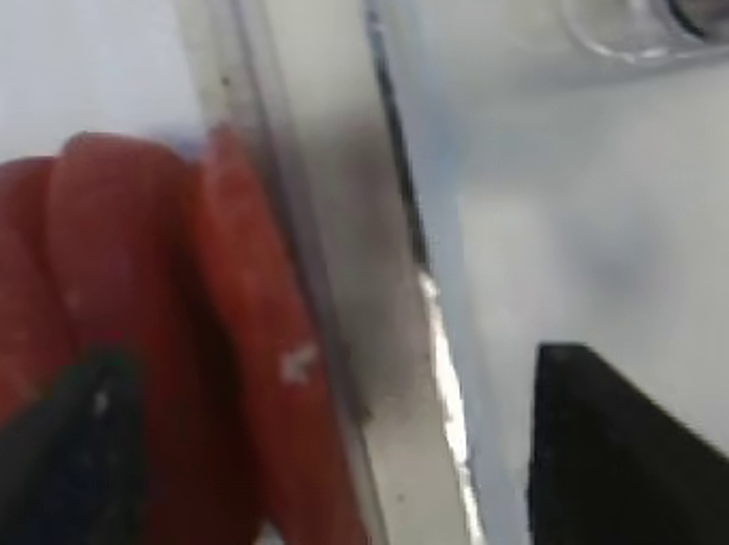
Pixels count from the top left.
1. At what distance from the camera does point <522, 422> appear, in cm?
About 21.5 centimeters.
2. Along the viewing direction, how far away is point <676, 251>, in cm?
About 20.7 centimeters.
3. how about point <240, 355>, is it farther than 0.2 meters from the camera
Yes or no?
No.
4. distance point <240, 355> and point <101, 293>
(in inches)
About 0.9 inches.
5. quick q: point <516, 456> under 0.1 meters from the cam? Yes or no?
No.
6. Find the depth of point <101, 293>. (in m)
About 0.157 meters.
